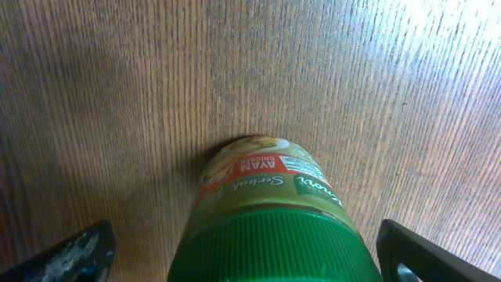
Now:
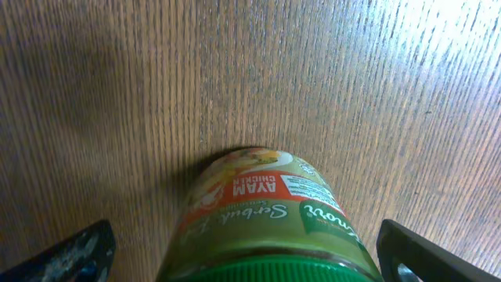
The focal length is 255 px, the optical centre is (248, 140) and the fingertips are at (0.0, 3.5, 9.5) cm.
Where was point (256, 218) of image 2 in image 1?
[260, 185]
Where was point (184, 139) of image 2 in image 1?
[196, 129]
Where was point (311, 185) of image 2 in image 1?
[304, 163]
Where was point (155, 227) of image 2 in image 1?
[171, 207]
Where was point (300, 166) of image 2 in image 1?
[296, 150]
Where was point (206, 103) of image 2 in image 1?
[215, 98]
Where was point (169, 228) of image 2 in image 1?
[183, 207]
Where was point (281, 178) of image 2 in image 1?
[279, 158]
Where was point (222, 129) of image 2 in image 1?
[229, 121]
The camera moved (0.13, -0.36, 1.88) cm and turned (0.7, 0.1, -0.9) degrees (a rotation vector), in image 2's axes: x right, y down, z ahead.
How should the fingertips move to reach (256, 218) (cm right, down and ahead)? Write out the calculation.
In image 1: (260, 185)
Lens distortion: small
Corrected for the turn = (260, 185) rotated by (-0.7, -0.1, 0.9) degrees = (259, 188)
Parallax in y = 188 - 218 = -30 px
Pixels from centre = 188 - 140 = 48 px
Depth = (focal length × move down - pixels from centre × move ahead) / parallax = (255 × (-0.36) - 48 × 1.88) / (-30) = (-91.8 - 90.24) / (-30) = -182.04 / (-30) = 6.1 cm
Right of the camera = (x - centre x) × depth / focal length = (256 - 248) × 6.1 / 255 = 0.2 cm
Down from the camera = (y - centre y) × depth / focal length = (218 - 140) × 6.1 / 255 = 1.9 cm
From the fingertips = (right, down, depth) - fingertips = (0.2, 1.9, 6.1) - (0.0, 3.5, 9.5) = (0.2, -1.6, -3.4) cm
Would closing now pinch that exact spot? no
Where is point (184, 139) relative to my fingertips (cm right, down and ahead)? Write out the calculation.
In image 1: (196, 129)
Lens distortion: small
Corrected for the turn = (196, 129) rotated by (-0.7, -0.1, 0.9) degrees = (196, 131)
Parallax in x = 196 - 184 = 12 px
Pixels from centre = 196 - 248 = -52 px
Depth = (focal length × move right - pixels from centre × move ahead) / parallax = (255 × 0.13 - (-52) × 1.88) / 12 = (33.15 - (-97.76)) / 12 = 130.91 / 12 = 10.9 cm
Right of the camera = (x - centre x) × depth / focal length = (184 - 248) × 10.9 / 255 = -2.7 cm
Down from the camera = (y - centre y) × depth / focal length = (139 - 140) × 10.9 / 255 = 0.0 cm
From the fingertips = (right, down, depth) - fingertips = (-2.7, 0.0, 10.9) - (0.0, 3.5, 9.5) = (-2.7, -3.5, 1.4) cm
Would closing now pinch that exact spot? no
